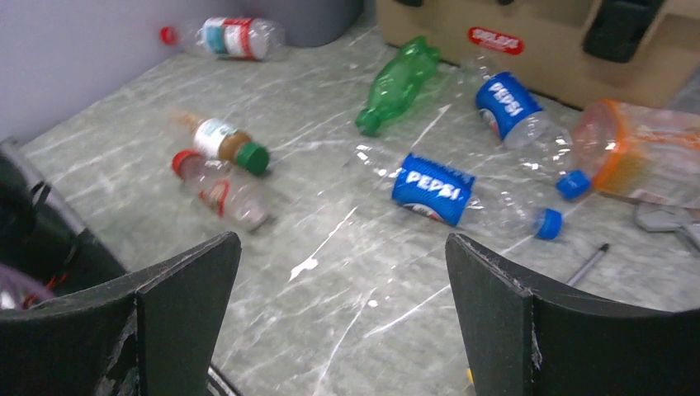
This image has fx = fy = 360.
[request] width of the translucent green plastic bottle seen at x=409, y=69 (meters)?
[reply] Probably around 0.057 m.
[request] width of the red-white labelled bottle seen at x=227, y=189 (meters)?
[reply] Probably around 0.053 m.
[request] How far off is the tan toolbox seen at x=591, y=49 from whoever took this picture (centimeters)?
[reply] The camera is 38.6 cm from the tan toolbox seen at x=591, y=49.
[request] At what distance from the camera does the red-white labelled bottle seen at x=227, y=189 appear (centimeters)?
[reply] That's 37.3 cm.
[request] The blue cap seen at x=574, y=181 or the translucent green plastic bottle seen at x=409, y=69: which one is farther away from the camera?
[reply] The translucent green plastic bottle.
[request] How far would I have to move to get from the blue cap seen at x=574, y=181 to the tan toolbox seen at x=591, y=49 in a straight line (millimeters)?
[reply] About 149 mm apart.
